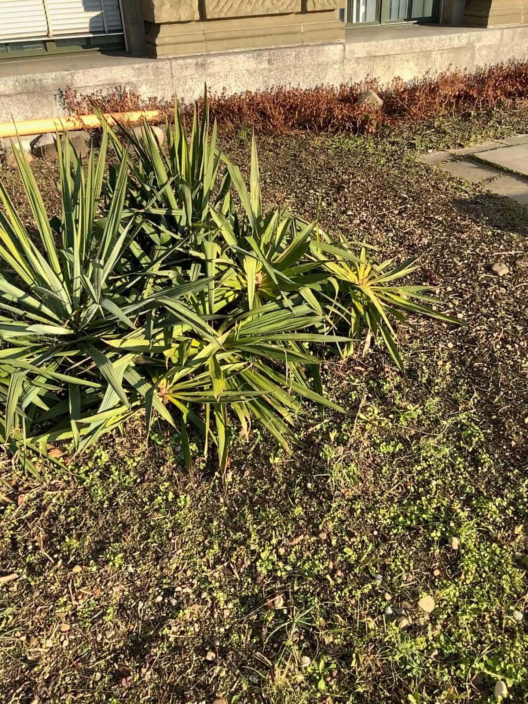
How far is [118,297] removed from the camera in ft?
6.92

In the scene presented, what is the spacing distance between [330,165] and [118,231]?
8.98 ft

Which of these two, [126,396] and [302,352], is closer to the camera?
[126,396]

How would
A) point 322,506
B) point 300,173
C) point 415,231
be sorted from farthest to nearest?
1. point 300,173
2. point 415,231
3. point 322,506

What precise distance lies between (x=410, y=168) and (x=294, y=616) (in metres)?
3.61

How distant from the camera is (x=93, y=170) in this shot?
2.01m

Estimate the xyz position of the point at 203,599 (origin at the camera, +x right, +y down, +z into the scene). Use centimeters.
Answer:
(-15, 66, 150)

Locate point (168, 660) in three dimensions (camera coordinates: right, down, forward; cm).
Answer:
(-22, 74, 136)

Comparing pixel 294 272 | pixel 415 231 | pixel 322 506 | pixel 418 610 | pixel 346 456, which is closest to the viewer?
pixel 418 610

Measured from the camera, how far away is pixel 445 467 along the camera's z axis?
182 centimetres

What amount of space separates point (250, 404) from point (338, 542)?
0.59 metres

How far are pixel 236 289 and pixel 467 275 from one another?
1203 millimetres

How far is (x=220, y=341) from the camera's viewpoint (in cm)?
203

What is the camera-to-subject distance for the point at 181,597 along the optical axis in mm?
1502

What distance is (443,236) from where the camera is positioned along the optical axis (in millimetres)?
3166

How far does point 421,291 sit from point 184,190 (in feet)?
3.82

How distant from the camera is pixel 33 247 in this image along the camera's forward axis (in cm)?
184

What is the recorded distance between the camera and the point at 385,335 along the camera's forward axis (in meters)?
2.33

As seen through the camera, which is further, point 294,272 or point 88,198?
point 294,272

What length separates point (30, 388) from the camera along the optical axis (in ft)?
5.82

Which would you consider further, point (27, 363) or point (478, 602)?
point (27, 363)

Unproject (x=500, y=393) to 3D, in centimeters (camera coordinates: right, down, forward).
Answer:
(84, 17, 206)

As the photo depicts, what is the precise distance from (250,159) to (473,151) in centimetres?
288
